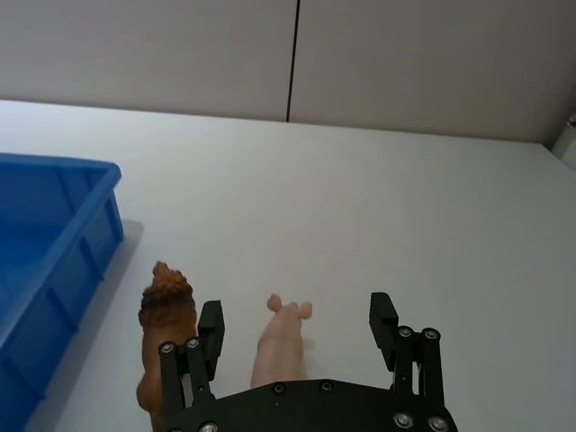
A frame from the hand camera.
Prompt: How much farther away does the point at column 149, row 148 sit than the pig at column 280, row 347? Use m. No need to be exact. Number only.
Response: 0.24

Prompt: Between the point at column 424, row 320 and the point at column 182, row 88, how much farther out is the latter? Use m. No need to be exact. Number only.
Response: 0.22

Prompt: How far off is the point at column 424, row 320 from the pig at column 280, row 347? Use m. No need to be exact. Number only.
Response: 0.14

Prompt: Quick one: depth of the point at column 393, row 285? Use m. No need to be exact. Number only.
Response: 0.32

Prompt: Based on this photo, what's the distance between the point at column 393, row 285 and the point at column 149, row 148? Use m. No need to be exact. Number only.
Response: 0.34

